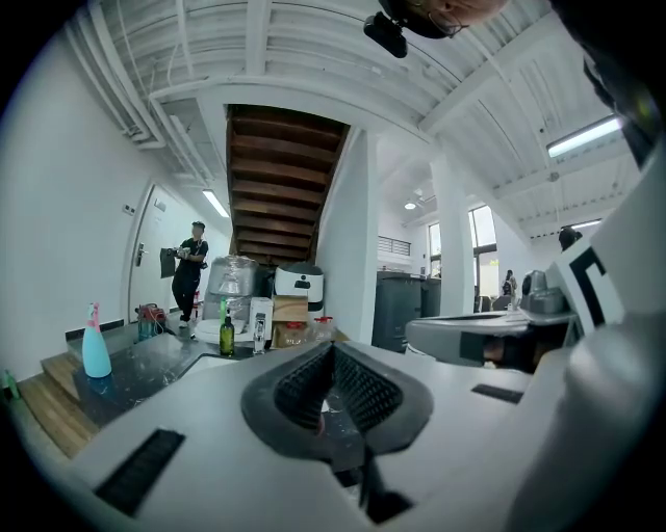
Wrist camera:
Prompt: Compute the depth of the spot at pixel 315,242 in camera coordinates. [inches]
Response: Roughly 114 in.

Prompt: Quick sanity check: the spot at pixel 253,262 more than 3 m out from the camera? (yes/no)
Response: No.

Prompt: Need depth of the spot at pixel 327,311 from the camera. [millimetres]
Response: About 1789 mm.

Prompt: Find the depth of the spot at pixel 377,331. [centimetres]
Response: It's roughly 127 cm from the lens.

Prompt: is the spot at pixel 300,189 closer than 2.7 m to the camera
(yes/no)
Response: Yes.

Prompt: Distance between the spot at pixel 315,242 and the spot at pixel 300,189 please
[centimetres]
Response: Just about 115 cm.

